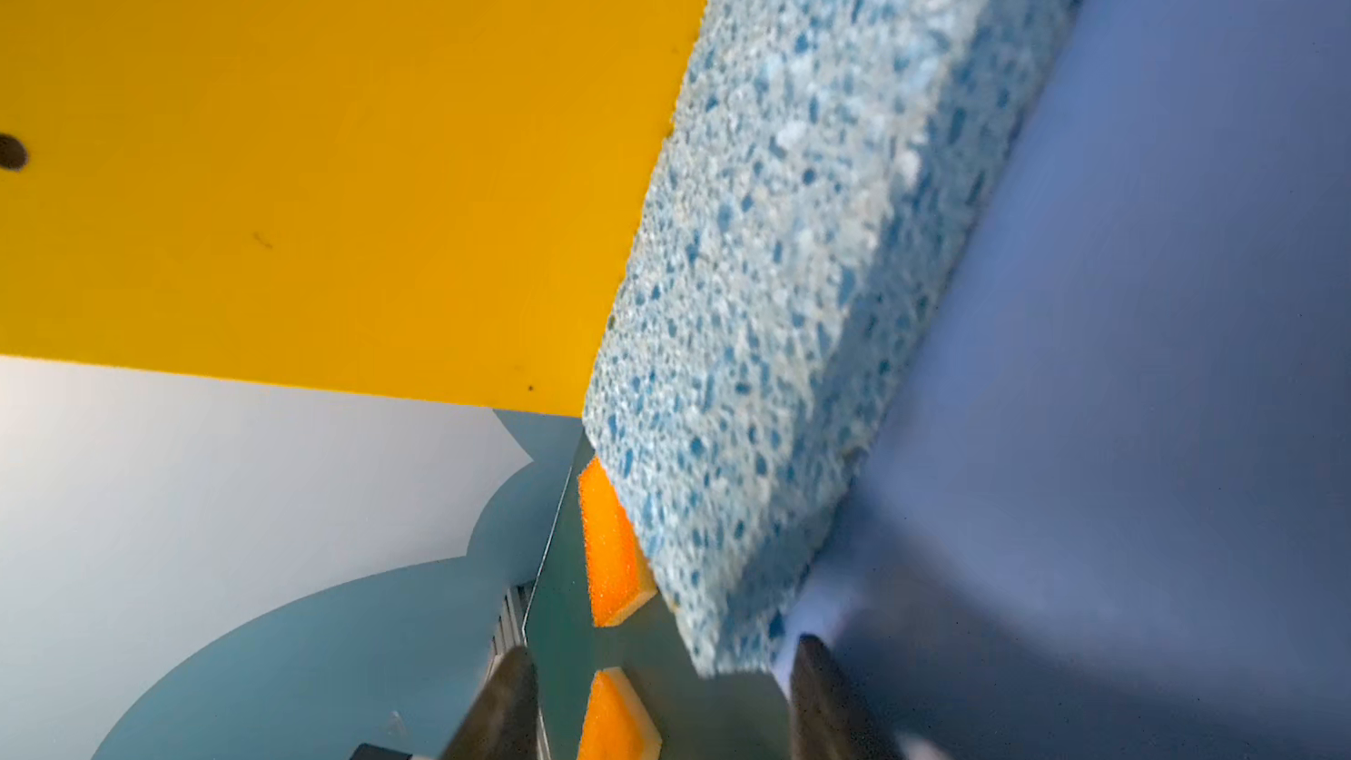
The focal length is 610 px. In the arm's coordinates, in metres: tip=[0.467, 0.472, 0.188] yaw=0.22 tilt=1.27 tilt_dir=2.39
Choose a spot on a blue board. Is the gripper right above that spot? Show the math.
Blue board: pixel (1238, 297)
Spot straight below the gripper: (707, 672)
Error right in the image ≈ 0.077 m
Error up in the image ≈ 0.032 m
Image right, in the arm's axes = (cos(yaw), sin(yaw)) = (cos(0.22), sin(0.22)) = (0.976, 0.218)
Image up, in the arm's axes = (-sin(yaw), cos(yaw)) = (-0.218, 0.976)
Move = error right × image right + error up × image up = 0.077 × (0.976, 0.218) + 0.032 × (-0.218, 0.976) = (0.068, 0.048) m
Target = tip + move = (0.467, 0.472) + (0.068, 0.048) = (0.535, 0.520) m
Distance to move = √(0.068² + 0.048²) = 0.083 m
Lined up (within 0.02 m)? 0.083 ≥ 0.02, so no
